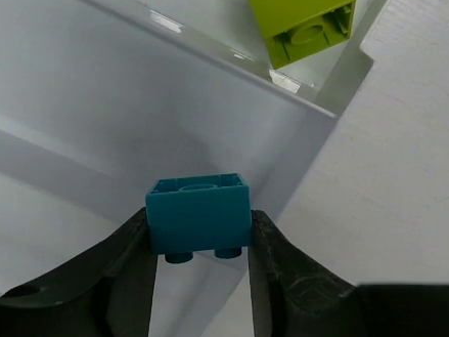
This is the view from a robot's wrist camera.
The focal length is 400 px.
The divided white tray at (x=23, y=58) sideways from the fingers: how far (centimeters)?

left 8.0

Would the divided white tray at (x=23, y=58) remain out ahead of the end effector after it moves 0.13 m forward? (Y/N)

N

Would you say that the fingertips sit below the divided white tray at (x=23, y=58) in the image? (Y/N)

Y

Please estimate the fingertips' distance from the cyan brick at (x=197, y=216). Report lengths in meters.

0.024

